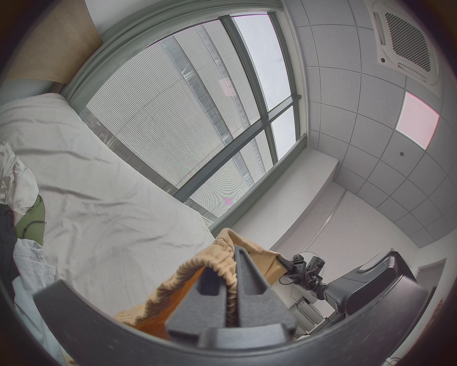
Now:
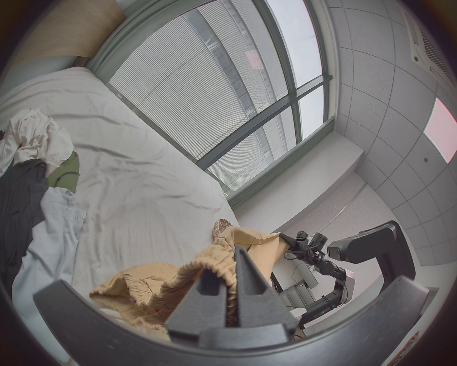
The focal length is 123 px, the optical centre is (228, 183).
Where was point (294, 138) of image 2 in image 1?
[270, 160]
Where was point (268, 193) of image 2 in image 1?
[252, 217]
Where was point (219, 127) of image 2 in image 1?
[195, 157]
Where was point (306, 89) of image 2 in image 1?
[277, 111]
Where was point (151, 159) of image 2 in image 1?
[123, 198]
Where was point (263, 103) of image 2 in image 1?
[238, 128]
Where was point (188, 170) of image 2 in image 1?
[165, 205]
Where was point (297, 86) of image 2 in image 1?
[268, 110]
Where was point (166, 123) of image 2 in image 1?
[140, 156]
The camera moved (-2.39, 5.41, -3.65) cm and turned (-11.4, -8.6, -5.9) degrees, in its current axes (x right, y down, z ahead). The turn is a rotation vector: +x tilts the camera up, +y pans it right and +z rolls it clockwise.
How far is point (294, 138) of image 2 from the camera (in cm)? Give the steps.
Match in image 1: (270, 160)
Lens distortion: too large to triangulate
Depth by eye ≈ 196.3 cm
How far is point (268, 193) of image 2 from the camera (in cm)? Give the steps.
Match in image 1: (252, 217)
Lens distortion: small
Corrected for the turn = (252, 217) rotated by (11.4, 8.6, 5.9) degrees = (268, 196)
Disparity in y = 196 − 193 = 3 px, too small to triangulate
Depth by eye ≈ 216.4 cm
